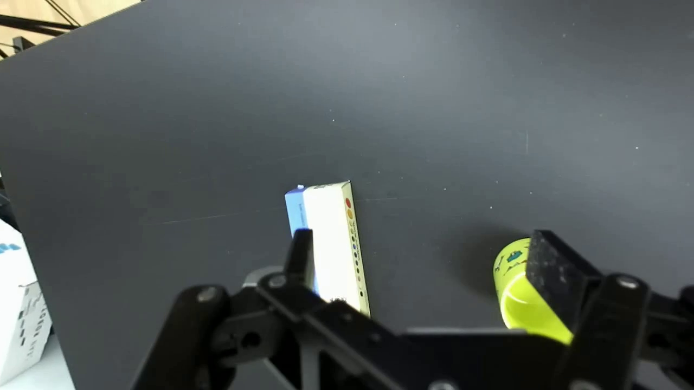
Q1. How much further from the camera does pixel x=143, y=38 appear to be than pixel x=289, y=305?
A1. 0.429 m

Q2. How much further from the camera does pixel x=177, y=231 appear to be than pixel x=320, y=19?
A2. 0.111 m

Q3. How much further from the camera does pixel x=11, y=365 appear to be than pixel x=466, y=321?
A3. 0.448 m

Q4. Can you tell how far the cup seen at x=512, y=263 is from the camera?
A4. 0.410 m

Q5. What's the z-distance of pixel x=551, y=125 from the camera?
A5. 0.431 m

